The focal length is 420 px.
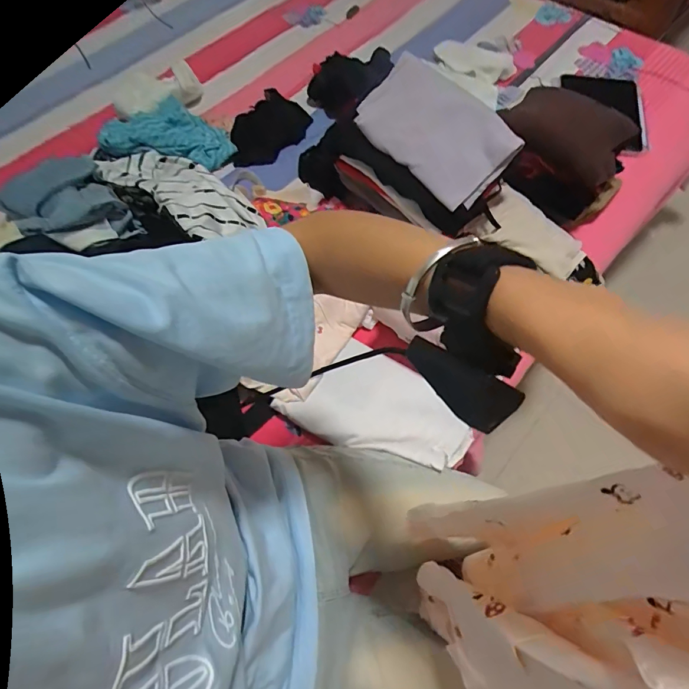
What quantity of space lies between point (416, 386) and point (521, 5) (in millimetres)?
1073

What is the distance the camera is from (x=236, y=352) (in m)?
0.257

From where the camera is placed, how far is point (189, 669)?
290 mm

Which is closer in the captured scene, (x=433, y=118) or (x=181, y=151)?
(x=433, y=118)

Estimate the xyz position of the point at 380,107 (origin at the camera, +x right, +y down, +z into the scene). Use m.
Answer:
(0.055, -0.361, 0.640)

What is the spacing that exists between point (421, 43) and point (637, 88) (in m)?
0.531

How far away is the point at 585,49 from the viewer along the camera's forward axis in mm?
1076

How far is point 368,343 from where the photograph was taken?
2.464 feet

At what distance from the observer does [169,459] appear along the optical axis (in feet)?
0.961

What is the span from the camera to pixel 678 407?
0.444 ft

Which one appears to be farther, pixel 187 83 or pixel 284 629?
pixel 187 83

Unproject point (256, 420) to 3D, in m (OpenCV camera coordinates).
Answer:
(-0.148, 0.128, 0.706)

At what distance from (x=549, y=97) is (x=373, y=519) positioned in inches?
31.43

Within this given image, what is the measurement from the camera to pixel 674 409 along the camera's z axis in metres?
0.136

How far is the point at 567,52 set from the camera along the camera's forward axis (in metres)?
1.066

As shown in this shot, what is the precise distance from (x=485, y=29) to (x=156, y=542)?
1297mm

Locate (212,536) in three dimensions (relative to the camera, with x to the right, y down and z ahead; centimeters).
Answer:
(-10.9, 15.9, 34.9)

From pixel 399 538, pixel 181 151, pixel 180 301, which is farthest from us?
pixel 181 151

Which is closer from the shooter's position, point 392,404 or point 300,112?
point 392,404

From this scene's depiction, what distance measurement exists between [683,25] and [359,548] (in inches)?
102.88

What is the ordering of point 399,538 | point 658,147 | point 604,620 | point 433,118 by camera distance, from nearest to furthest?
point 604,620 → point 399,538 → point 433,118 → point 658,147

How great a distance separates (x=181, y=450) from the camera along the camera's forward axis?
30.1cm

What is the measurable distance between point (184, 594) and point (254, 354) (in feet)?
0.572
